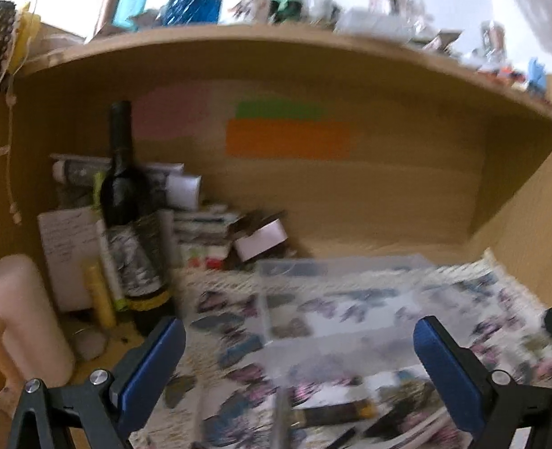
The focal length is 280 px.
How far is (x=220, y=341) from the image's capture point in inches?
12.31

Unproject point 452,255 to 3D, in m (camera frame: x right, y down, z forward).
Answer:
(0.395, 0.067, 0.531)

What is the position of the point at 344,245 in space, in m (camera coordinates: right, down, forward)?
(0.127, 0.040, 0.509)

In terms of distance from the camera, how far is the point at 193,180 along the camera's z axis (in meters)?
0.331

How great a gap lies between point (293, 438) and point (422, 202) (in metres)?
0.468

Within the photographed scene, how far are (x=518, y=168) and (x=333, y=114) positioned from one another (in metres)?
0.368

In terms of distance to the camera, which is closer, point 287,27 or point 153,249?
point 287,27

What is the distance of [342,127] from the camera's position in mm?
435

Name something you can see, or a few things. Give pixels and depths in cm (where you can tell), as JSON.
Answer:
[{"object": "silver stick", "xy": [279, 435], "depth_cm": 19.9}, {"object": "dark wine bottle", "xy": [130, 228], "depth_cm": 26.9}, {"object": "pink flask", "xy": [22, 318]}, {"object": "black-and-gold tube", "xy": [335, 413], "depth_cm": 21.3}, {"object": "clear plastic box", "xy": [344, 304]}]

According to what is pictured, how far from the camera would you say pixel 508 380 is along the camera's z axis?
49 millimetres

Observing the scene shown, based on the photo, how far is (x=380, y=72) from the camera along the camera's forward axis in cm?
28.3

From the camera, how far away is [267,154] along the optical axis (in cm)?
44.5

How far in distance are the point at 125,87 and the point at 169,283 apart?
33.0 centimetres

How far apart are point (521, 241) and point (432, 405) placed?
35.7 cm

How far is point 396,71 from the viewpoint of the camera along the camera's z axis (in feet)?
0.838

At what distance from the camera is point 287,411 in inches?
8.83

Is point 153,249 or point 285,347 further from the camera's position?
point 153,249

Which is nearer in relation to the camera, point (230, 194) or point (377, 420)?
point (377, 420)
